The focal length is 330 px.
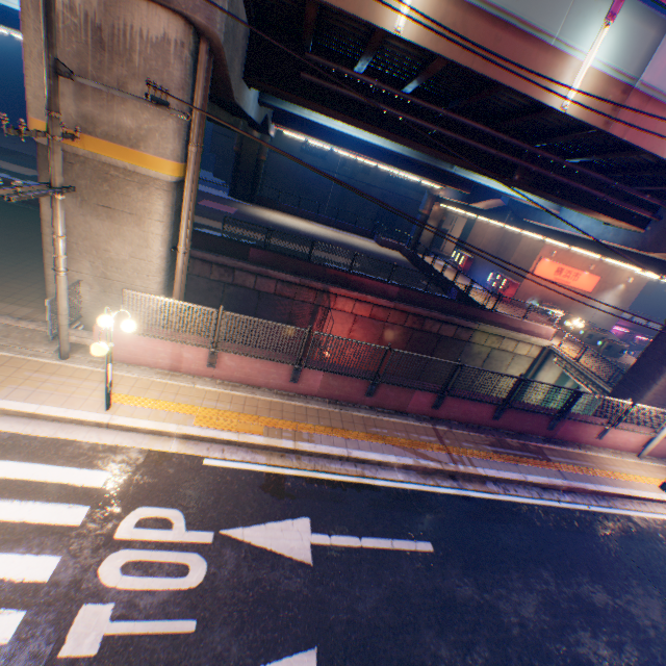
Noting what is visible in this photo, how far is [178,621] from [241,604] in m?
0.91

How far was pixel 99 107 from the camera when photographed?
747 centimetres

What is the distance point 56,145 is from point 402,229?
4965 centimetres

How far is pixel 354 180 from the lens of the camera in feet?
162

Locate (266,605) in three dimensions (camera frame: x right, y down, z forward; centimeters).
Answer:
(-106, 436, 534)

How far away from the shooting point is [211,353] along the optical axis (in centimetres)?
895

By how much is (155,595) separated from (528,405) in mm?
11743

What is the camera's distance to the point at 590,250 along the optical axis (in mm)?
18688

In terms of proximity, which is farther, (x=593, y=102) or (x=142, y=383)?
(x=593, y=102)

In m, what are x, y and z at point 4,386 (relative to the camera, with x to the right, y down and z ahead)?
(-7.07, 1.15, 7.17)

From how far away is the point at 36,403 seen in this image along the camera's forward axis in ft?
23.1

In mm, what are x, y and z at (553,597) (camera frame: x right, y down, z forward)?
(4593, 5527, 6949)

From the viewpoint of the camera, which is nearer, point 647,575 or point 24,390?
point 24,390

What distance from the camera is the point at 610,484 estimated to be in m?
10.8

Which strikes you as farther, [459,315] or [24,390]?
[459,315]

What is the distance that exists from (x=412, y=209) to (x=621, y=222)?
38428 millimetres

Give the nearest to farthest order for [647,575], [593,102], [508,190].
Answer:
[647,575]
[593,102]
[508,190]

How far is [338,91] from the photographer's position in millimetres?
10961

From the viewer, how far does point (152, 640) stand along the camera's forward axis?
4590 millimetres

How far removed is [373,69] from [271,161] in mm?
38286

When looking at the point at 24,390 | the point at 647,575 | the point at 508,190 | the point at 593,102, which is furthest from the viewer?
the point at 508,190

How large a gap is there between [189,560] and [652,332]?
2108 inches

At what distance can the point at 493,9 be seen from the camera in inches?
315
